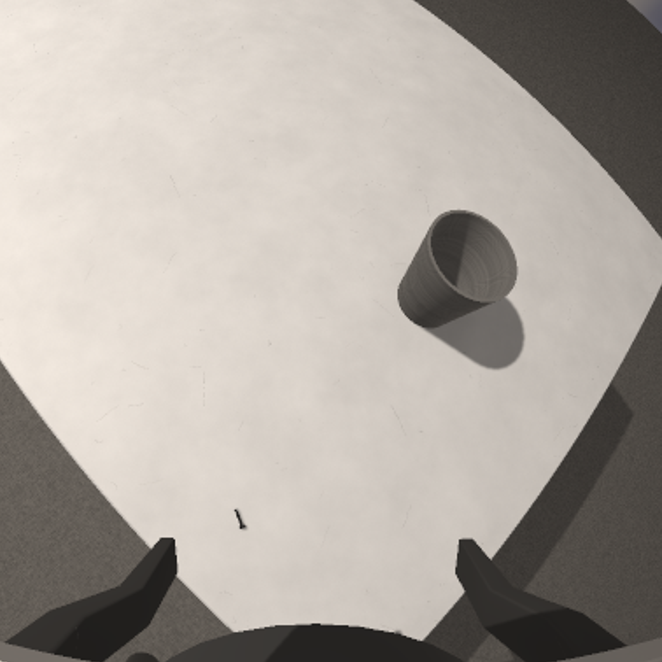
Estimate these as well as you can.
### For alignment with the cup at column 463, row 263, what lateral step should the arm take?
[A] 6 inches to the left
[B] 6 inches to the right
B

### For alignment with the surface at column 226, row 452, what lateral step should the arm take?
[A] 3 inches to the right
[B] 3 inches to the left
B

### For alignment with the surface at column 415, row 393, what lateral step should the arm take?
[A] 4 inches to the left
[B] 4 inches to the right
B

